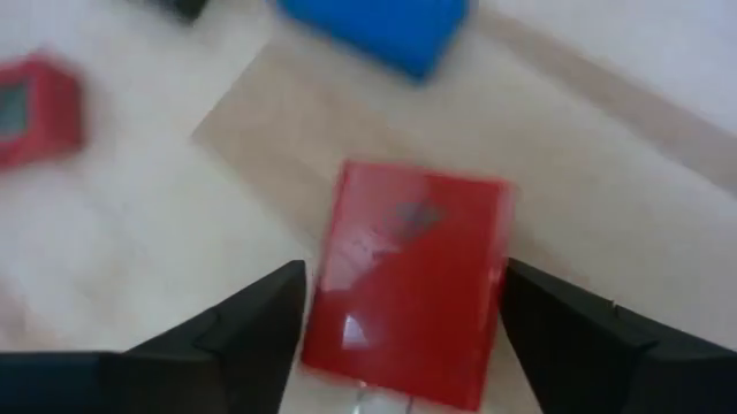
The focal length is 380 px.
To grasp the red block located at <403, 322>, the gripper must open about 0.04m.
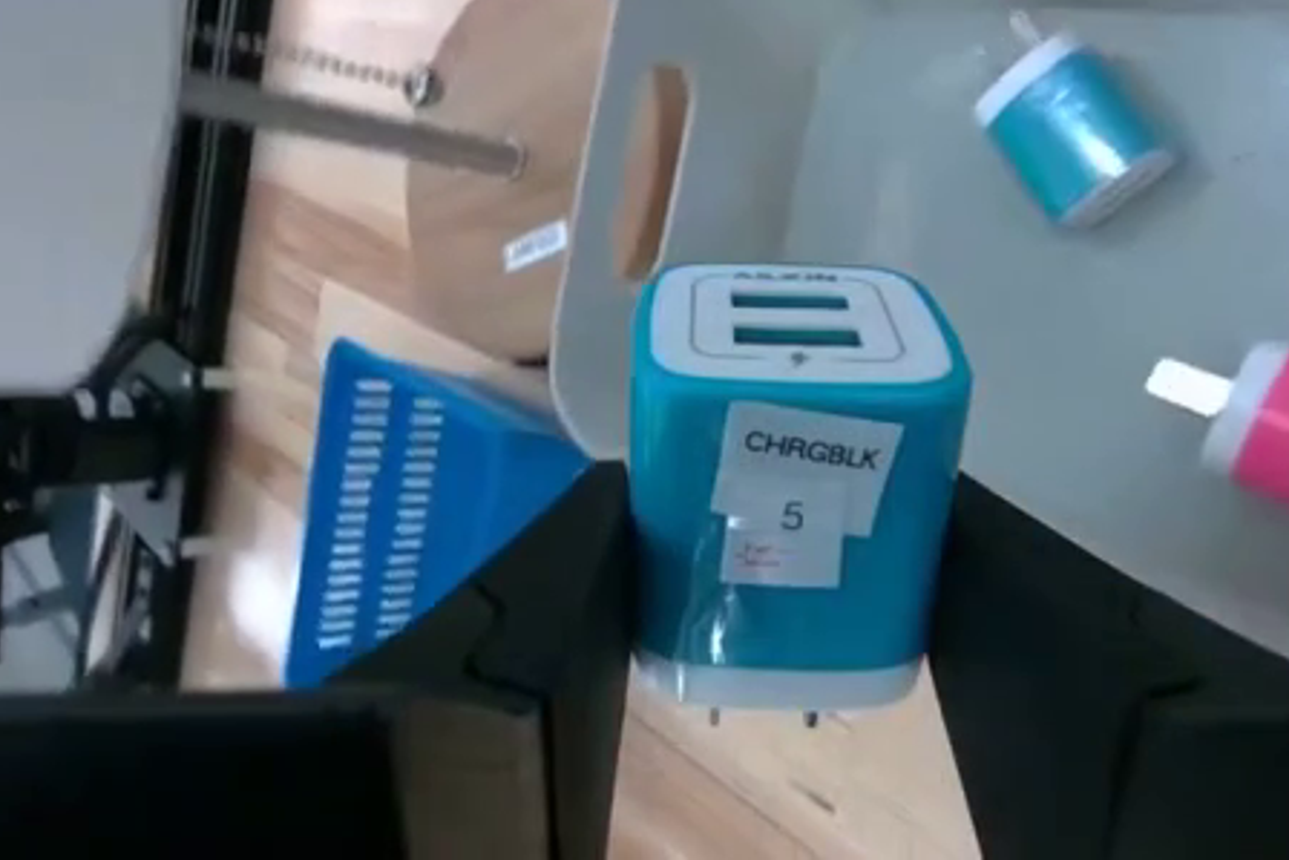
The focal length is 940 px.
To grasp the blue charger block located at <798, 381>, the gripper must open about 0.03m.
